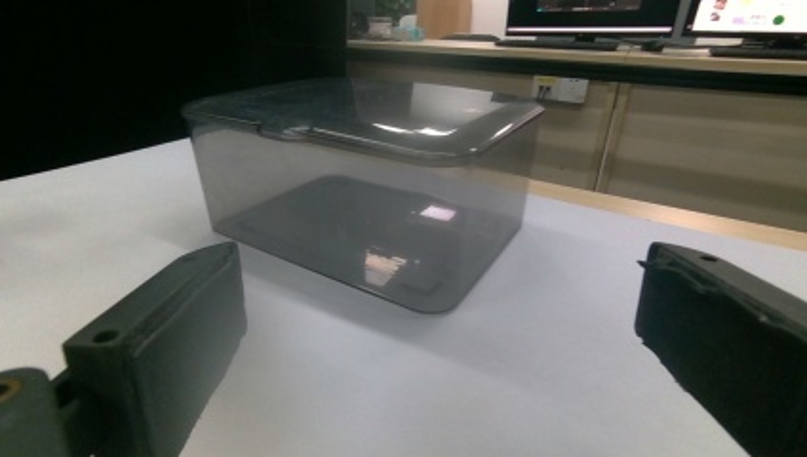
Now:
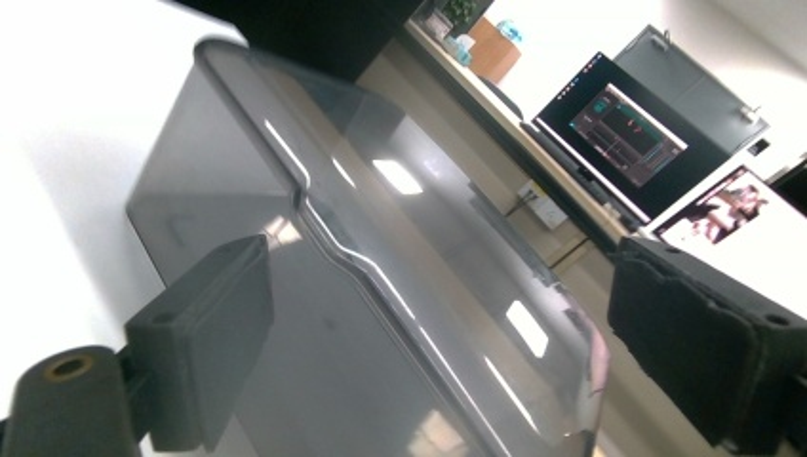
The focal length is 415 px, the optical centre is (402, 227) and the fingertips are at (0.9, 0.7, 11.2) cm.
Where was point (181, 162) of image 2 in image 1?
[218, 182]
